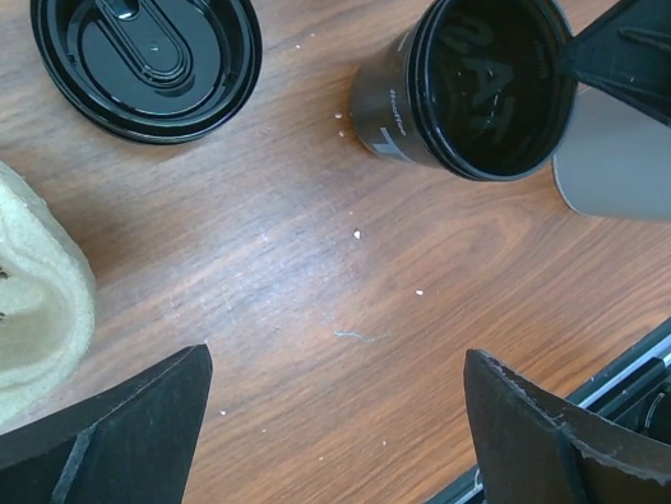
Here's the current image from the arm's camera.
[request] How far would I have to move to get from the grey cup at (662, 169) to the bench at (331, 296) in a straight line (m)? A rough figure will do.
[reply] 0.23
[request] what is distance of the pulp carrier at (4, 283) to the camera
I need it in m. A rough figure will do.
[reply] 0.22
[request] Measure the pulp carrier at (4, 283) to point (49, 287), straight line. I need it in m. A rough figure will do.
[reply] 0.04
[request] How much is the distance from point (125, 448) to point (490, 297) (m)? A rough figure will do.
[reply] 0.32
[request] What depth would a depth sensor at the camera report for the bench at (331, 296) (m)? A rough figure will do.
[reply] 0.32
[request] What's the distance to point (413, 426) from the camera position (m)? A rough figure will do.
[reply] 0.36
